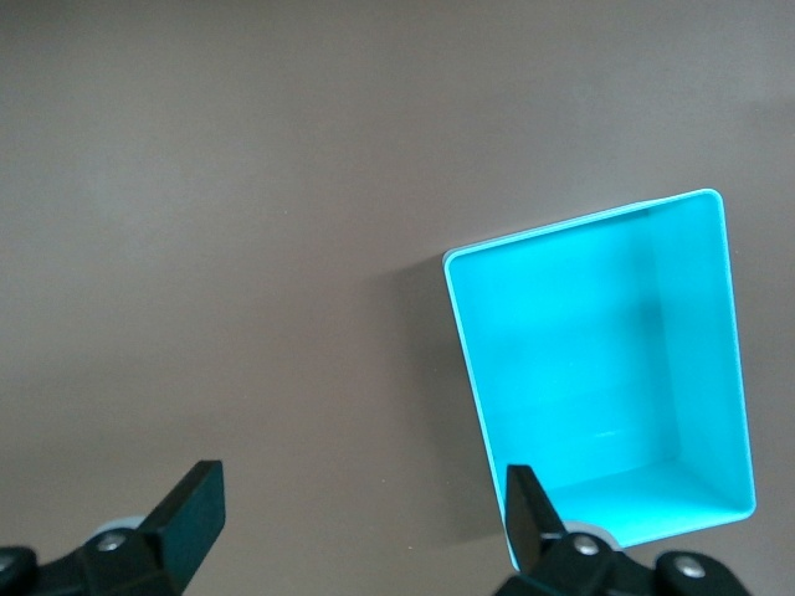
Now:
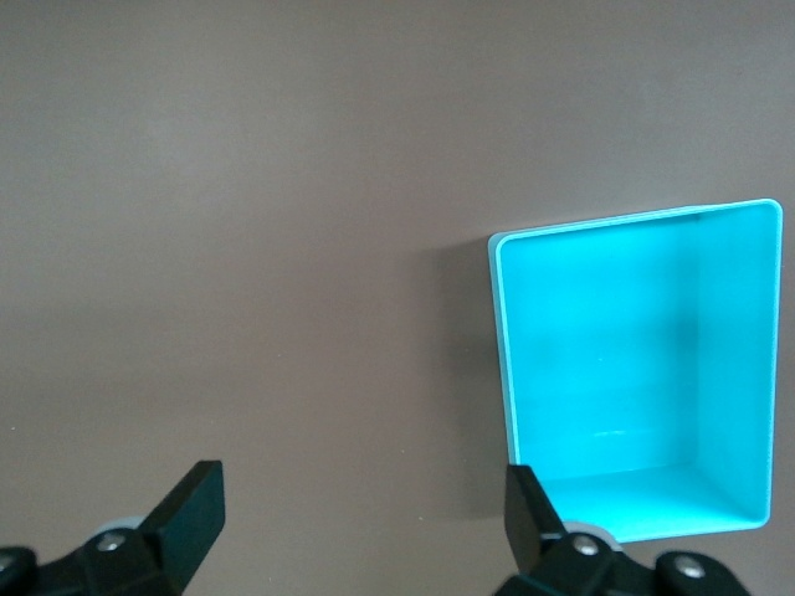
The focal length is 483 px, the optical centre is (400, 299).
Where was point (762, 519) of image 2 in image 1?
[749, 509]
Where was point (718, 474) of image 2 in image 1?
[702, 467]
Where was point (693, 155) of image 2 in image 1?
[633, 152]
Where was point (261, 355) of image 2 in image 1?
[226, 399]
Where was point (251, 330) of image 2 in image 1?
[213, 375]
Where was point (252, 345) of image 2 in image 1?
[216, 390]
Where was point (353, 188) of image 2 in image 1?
[300, 219]
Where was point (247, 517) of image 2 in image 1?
[230, 568]
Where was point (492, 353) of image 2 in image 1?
[461, 370]
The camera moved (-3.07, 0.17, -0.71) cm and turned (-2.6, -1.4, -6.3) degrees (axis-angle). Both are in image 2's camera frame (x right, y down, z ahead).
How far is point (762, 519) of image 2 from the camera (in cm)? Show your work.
Same point in image 1: (749, 509)
Lens distortion: small
With the camera's turn undone = (749, 509) rotated by (2.6, 1.4, 6.3) degrees = (736, 524)
Shift in x = 736 - 762 = -26 px
Pixels from centre = 736 - 400 = 336 px
Depth = (focal length * move right - pixels from centre * move ahead) / shift = (483 * (-3.07) - 336 * (-0.71)) / (-26) = (-1482.81 - (-238.56)) / (-26) = -1244.25 / (-26) = 47.9 cm
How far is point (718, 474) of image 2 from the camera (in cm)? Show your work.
Same point in image 1: (702, 467)
Lens distortion: small
With the camera's turn undone = (702, 467) rotated by (2.6, 1.4, 6.3) degrees = (694, 478)
Shift in x = 694 - 718 = -24 px
Pixels from centre = 694 - 400 = 294 px
Depth = (focal length * move right - pixels from centre * move ahead) / shift = (483 * (-3.07) - 294 * (-0.71)) / (-24) = (-1482.81 - (-208.74)) / (-24) = -1274.07 / (-24) = 53.1 cm
